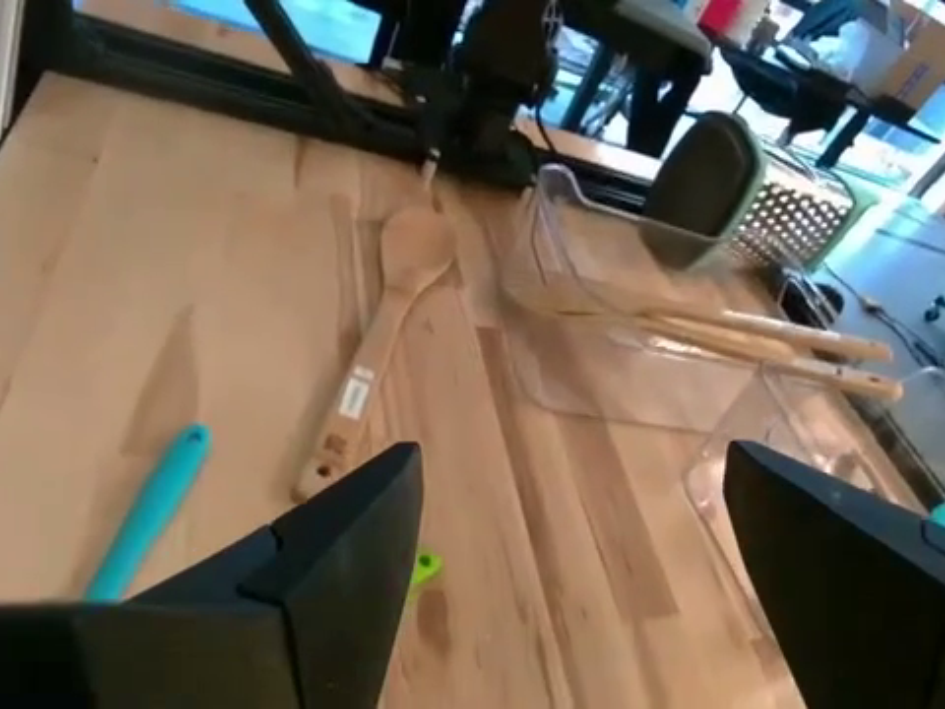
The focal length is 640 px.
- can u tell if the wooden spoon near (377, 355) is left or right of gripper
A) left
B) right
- A
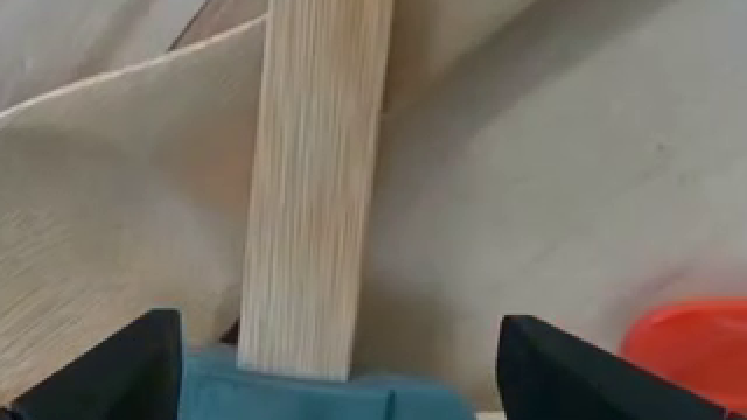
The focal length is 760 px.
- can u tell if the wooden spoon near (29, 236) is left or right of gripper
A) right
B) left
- B
